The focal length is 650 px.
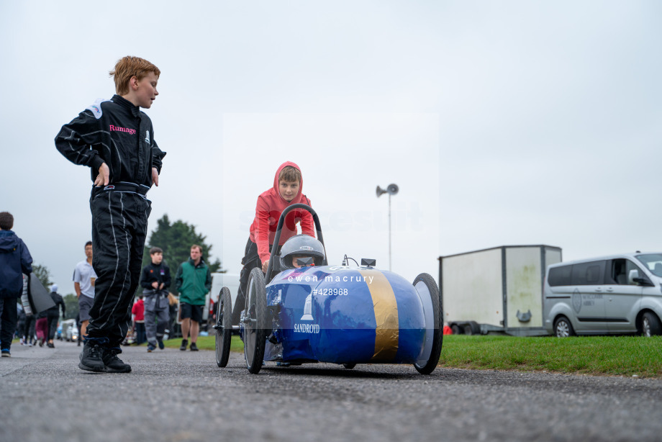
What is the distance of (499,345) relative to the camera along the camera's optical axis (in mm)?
8812

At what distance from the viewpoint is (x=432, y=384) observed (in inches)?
161

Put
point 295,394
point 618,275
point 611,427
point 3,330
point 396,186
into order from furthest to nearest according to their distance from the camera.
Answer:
1. point 396,186
2. point 618,275
3. point 3,330
4. point 295,394
5. point 611,427

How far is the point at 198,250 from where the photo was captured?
14.0 m

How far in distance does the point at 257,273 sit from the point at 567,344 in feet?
15.2

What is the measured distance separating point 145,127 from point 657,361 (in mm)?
5144

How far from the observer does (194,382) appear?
3990mm

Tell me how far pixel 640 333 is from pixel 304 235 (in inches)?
447

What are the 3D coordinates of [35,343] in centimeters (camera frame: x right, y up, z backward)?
(-1023, -422, -2261)

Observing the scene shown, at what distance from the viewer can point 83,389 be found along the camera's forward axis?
3.47 meters

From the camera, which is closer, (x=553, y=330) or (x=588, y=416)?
(x=588, y=416)

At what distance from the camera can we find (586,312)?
53.4 feet

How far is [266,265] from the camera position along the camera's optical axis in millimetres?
6133

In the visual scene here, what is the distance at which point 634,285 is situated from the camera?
577 inches

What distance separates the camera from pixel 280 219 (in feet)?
19.9

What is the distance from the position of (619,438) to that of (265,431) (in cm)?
122

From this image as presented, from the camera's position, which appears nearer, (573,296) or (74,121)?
(74,121)

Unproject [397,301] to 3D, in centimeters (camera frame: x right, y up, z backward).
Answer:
(50, -60, -491)

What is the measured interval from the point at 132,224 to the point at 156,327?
32.8 feet

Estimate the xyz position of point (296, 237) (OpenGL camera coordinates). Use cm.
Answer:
(-33, -15, -612)

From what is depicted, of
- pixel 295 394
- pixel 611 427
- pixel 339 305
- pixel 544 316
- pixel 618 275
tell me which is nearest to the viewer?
pixel 611 427

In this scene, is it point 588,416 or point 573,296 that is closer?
point 588,416

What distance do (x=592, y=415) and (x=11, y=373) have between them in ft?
14.2
